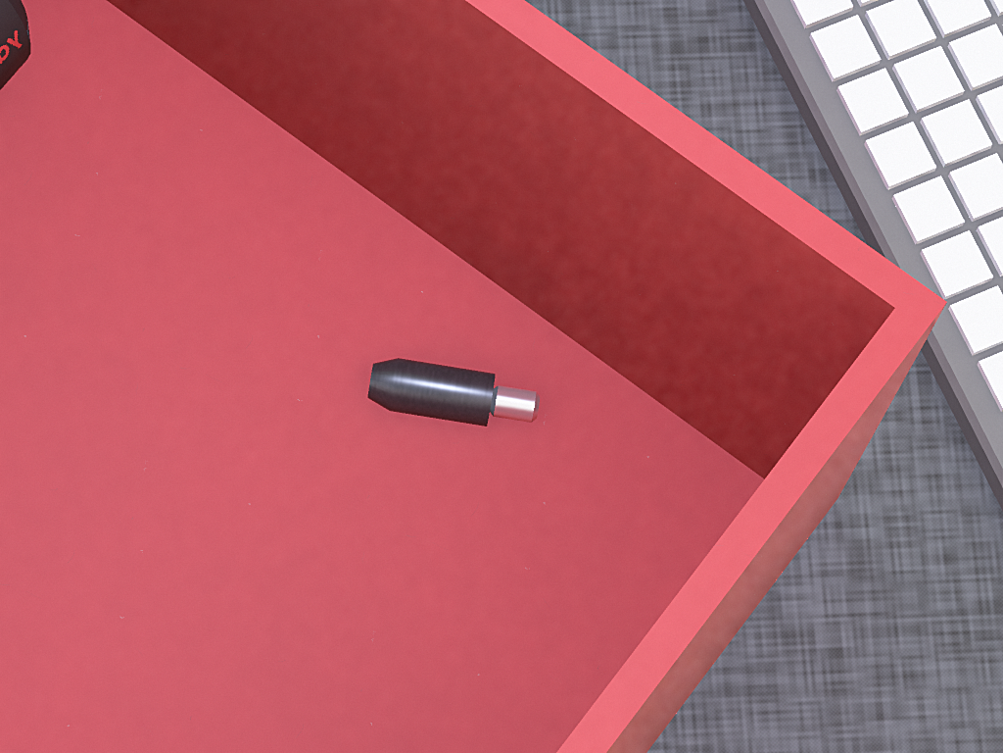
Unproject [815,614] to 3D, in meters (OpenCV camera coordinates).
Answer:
(0.092, 0.069, 1.068)

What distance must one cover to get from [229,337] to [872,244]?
0.639ft

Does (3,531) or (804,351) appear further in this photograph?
(3,531)

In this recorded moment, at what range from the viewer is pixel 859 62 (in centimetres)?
110.8

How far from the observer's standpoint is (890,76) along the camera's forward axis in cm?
111.0

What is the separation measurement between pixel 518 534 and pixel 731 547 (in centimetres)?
17.9

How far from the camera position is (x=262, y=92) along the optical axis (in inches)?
42.84

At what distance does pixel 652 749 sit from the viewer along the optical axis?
1.052m

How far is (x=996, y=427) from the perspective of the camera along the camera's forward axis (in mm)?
1076

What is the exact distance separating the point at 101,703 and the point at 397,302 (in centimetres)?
14.9

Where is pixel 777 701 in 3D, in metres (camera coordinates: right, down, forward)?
(0.080, 0.094, 1.059)

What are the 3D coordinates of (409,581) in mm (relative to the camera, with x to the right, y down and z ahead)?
(-26, 59, 1059)

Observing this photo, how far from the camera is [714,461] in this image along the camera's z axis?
3.537ft

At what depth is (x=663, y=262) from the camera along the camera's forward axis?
99.2cm

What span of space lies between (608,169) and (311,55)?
115mm

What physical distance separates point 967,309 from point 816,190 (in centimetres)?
6.2

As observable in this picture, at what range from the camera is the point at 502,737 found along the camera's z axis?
1046mm

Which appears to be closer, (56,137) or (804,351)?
(804,351)

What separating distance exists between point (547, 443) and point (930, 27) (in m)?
0.176

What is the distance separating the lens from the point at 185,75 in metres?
1.105
